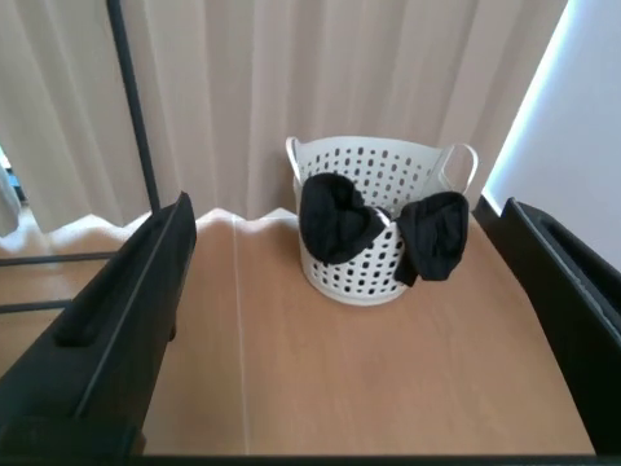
- Of pixel column 267, row 432 and pixel column 373, row 348, which has the smaller depth?
- pixel column 267, row 432
- Of pixel column 534, row 401 and pixel column 282, row 158, which has the smaller depth?
- pixel column 534, row 401
- Based on this photo, what's the distance between pixel column 576, row 214 and pixel column 282, row 158 (centimeters)?
- roughly 79.4 centimetres
